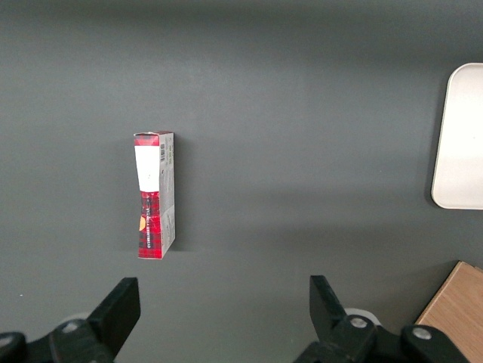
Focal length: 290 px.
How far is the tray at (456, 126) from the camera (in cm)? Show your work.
True span ≈ 25.0 cm
Edge pixels: (456, 69), (456, 209)
Span in pixels = 209 − 69 = 140 px
Depth = focal length × true span ÷ span in pixels = 290 × 25.0 ÷ 140 = 51.8 cm
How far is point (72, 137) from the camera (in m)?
0.514
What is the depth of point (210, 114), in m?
0.512
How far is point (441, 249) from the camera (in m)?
0.567
